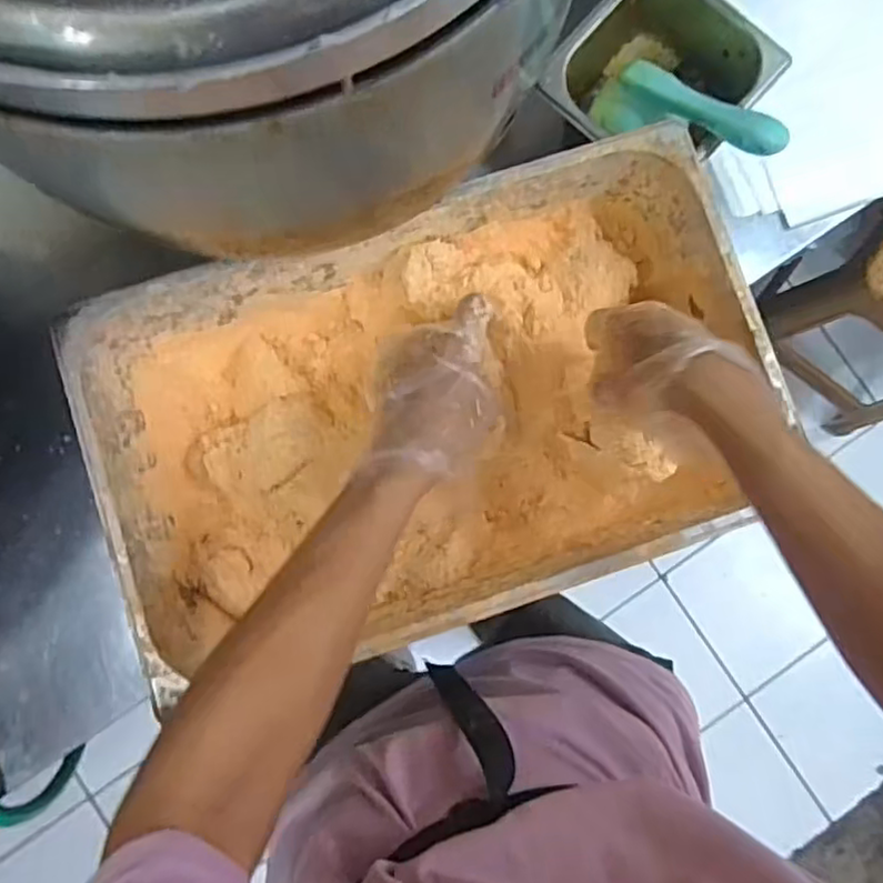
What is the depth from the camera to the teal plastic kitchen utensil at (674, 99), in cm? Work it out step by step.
Opposite edges: (592, 103), (789, 132)
Actual span parallel to the image plane ≈ 17.5 cm
Span in the image = √((789 − 592)² + (132 − 103)²) = 199 px
Focal length ≈ 710 px
Depth = focal length × actual span ÷ span in the image = 710 × 17.5 ÷ 199 = 62.4 cm
